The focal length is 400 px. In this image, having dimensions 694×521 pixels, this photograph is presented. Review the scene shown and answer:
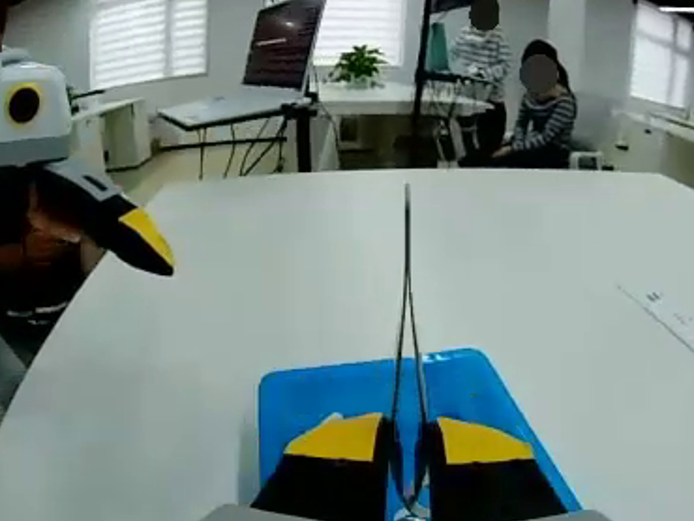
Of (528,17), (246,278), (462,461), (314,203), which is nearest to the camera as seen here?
(462,461)

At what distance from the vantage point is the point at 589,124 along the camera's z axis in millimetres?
1878

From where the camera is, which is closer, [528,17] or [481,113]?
[481,113]

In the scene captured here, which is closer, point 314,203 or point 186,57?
point 314,203

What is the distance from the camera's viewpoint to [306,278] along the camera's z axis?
380mm

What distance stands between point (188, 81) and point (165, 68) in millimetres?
347

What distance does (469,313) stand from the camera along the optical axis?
32.0cm

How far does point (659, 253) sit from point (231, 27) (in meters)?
4.539

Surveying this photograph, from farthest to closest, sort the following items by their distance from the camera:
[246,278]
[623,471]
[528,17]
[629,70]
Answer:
[528,17] > [629,70] > [246,278] > [623,471]

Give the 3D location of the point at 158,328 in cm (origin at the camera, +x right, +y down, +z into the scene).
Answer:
(-16.1, 5.8, 30.6)

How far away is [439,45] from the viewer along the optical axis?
160.6 centimetres

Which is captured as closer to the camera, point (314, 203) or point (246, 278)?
point (246, 278)

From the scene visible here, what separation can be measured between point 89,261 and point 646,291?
3.157 ft

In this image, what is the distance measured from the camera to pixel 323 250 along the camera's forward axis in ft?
1.417

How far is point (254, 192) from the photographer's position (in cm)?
61.0

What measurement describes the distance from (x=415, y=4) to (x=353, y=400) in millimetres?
4628

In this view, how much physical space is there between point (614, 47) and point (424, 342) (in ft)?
14.802

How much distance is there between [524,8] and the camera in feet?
12.023

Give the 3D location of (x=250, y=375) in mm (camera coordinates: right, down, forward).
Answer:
(-69, 80, 264)

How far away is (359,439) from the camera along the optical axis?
0.093 m

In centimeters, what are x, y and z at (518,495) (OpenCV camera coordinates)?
(3.3, 4.9, 6.6)

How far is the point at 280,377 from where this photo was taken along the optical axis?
0.193m

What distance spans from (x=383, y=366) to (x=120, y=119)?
4242mm
